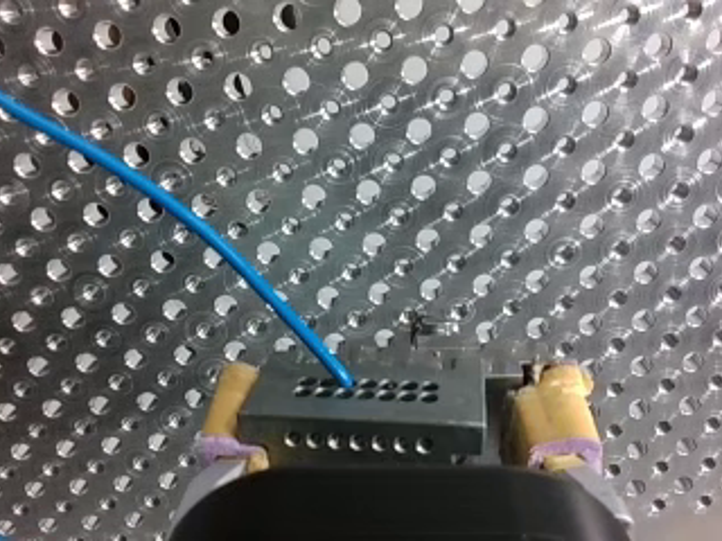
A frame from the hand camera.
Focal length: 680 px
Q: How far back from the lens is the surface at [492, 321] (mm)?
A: 262
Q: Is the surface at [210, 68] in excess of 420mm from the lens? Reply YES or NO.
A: NO
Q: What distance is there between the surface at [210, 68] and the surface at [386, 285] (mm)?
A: 98
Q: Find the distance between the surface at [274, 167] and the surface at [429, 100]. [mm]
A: 60
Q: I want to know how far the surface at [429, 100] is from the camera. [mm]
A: 233
